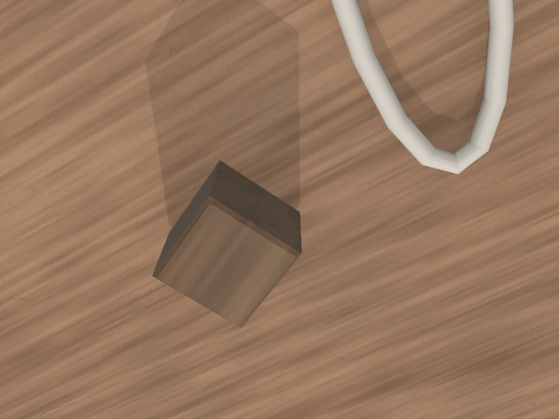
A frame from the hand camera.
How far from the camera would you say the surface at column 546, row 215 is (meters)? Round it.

I'd say 0.18 meters.

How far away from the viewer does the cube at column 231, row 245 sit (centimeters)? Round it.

About 16 centimeters.

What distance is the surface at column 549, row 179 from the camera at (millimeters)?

The depth is 179 millimeters.

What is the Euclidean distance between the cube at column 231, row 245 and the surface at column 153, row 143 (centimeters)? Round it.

About 4 centimeters apart.

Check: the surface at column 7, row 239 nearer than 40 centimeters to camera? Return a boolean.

true

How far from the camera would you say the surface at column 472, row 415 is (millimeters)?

Depth: 215 millimeters.

